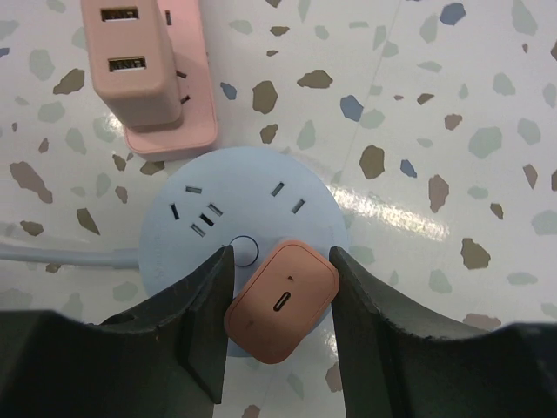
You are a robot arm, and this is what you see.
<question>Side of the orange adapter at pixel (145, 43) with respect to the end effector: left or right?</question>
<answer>Left</answer>
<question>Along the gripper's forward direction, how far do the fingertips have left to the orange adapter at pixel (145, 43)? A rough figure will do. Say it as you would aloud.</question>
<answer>Forty millimetres</answer>
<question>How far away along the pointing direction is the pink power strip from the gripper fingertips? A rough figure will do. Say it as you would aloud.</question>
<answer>Fifty-one millimetres</answer>
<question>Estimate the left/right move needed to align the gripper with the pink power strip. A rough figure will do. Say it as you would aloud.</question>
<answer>Left: forty-three millimetres</answer>
